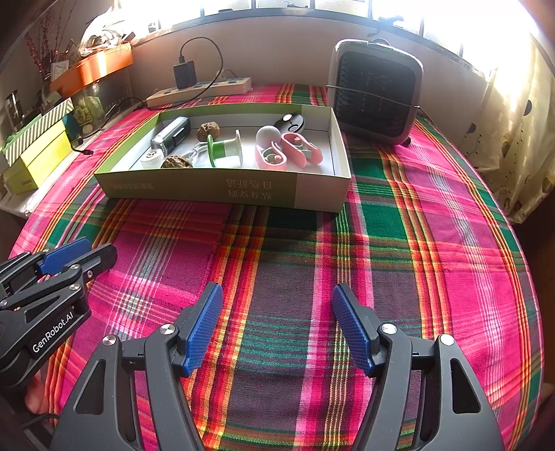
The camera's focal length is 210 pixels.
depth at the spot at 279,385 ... 90mm
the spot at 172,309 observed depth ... 115mm
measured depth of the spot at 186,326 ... 73mm
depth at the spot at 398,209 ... 166mm
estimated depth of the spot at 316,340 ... 105mm
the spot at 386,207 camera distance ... 167mm
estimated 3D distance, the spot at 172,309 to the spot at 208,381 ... 49mm
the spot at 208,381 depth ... 90mm
